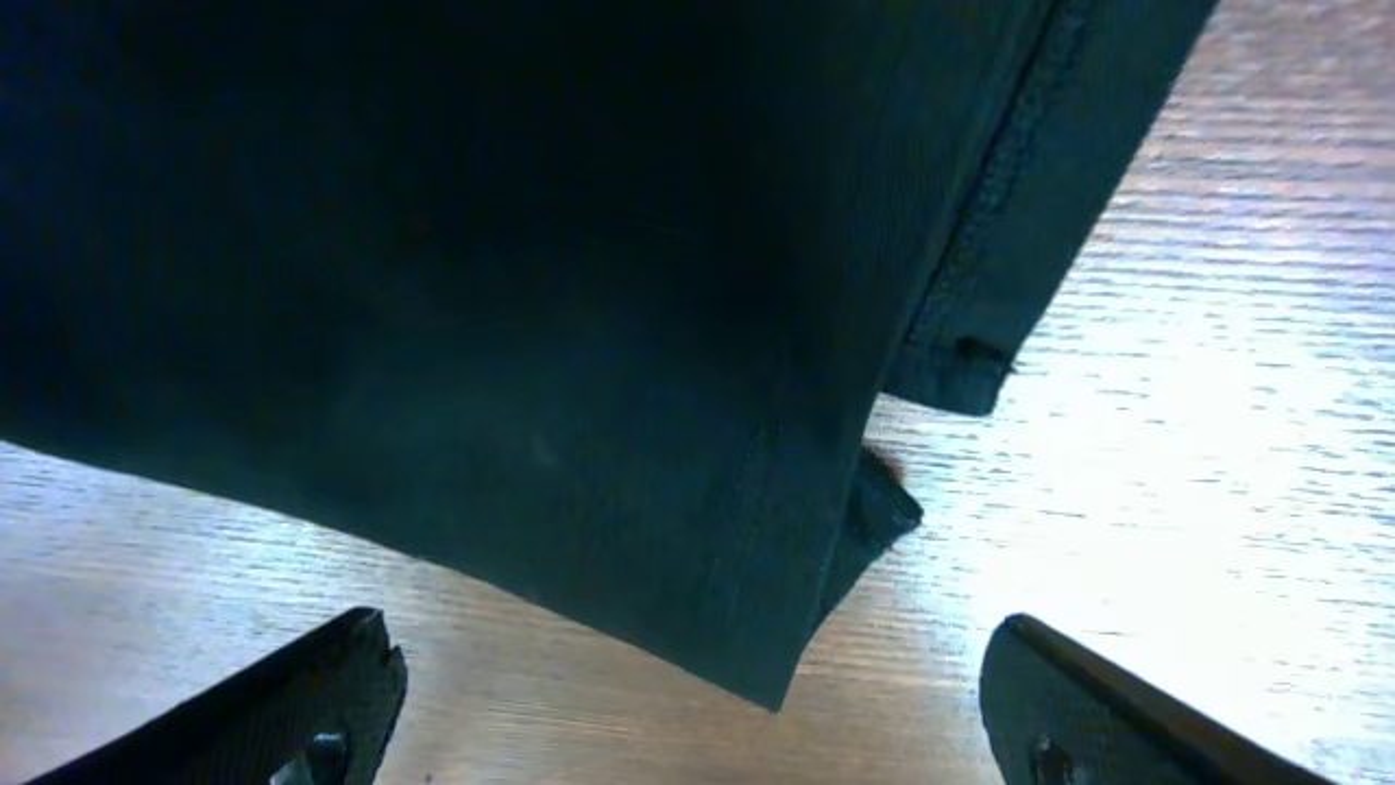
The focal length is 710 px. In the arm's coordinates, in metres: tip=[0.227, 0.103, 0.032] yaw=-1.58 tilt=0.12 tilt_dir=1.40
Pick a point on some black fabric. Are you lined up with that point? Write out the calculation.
Black fabric: pixel (467, 271)
Where the gripper would land: (717, 489)
Offset right in the image ≈ -0.044 m
Offset up in the image ≈ 0.040 m
Image right, in the arm's axes = (cos(yaw), sin(yaw)) = (cos(-1.58), sin(-1.58)) = (-0.009, -1.000)
Image up, in the arm's axes = (-sin(yaw), cos(yaw)) = (1.000, -0.009)
Move = offset right * image right + offset up * image up = -0.044 * (-0.009, -1.000) + 0.040 * (1.000, -0.009) = (0.040, 0.044) m
Target = tip + move = (0.227, 0.103) + (0.040, 0.044) = (0.267, 0.147) m
Length of the move = sqrt(0.040^2 + 0.044^2) = 0.059 m
Lined up (within 0.02 m)? 0.059 >= 0.02, so no
